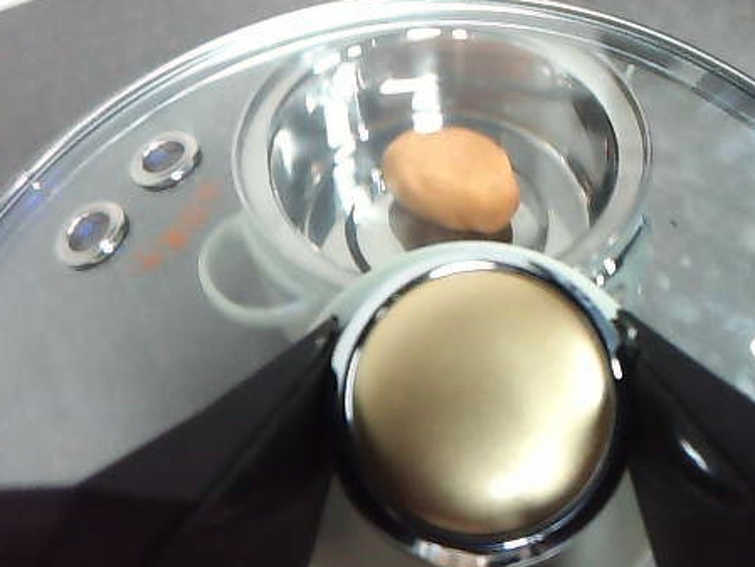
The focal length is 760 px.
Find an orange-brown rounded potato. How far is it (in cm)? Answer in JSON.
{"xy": [453, 175], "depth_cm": 45.5}
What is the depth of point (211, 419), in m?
0.093
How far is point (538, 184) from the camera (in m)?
0.518
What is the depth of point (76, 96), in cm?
65.2
